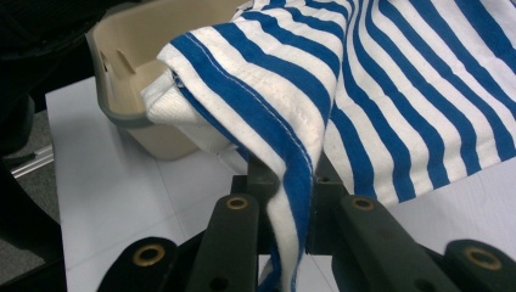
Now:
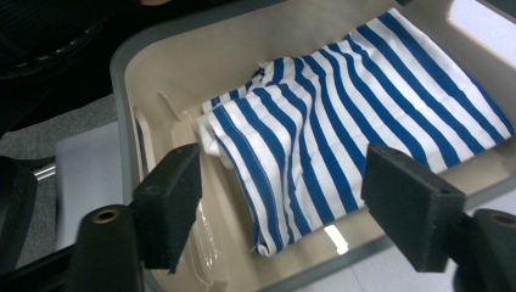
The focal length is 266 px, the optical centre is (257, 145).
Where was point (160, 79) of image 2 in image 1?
[118, 41]
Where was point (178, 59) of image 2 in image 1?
[129, 27]
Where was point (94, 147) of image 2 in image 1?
[75, 95]
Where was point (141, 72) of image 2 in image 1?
[105, 35]
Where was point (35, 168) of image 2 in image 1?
[15, 165]
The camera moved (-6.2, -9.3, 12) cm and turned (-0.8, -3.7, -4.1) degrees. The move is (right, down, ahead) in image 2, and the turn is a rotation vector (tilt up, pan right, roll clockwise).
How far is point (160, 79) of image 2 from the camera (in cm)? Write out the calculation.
Match in image 1: (118, 41)
Lens distortion: small
Corrected for the turn = (118, 41) rotated by (0.8, 3.7, 4.1) degrees = (146, 31)
Disparity in y = 31 - 79 = -48 px
Pixels from centre = 31 - 145 = -114 px
Depth = (focal length · move down - pixels from centre · move ahead) / disparity = (266 · (-9.3) - (-114) · 12) / (-48) = (-2473.8 - (-1368)) / (-48) = -1105.8 / (-48) = 23.0 cm
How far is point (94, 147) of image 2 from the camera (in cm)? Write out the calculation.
Match in image 1: (75, 95)
Lens distortion: small
Corrected for the turn = (75, 95) rotated by (0.8, 3.7, 4.1) degrees = (103, 81)
Disparity in y = 81 - 147 = -66 px
Pixels from centre = 81 - 145 = -64 px
Depth = (focal length · move down - pixels from centre · move ahead) / disparity = (266 · (-9.3) - (-64) · 12) / (-66) = (-2473.8 - (-768)) / (-66) = -1705.8 / (-66) = 25.8 cm
